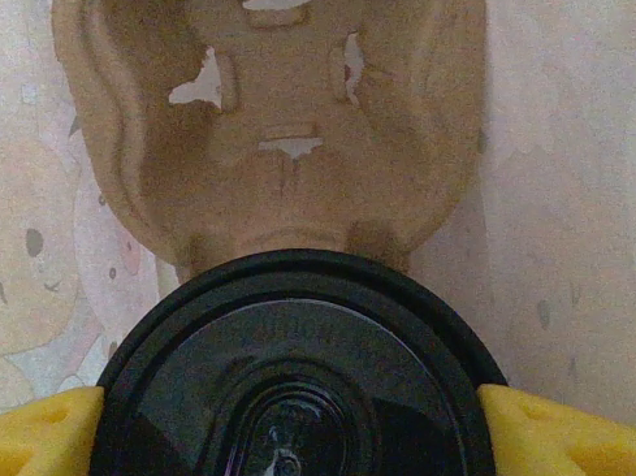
Prompt: In the image, to move the brown cardboard carrier near 269,111 to the takeout coffee near 295,423, is the direction down or up?
Response: down

Prompt: If the brown cardboard carrier near 269,111 stays put, does the takeout coffee near 295,423 need a nudge closer to the camera or farther from the camera to meet it?
Response: farther

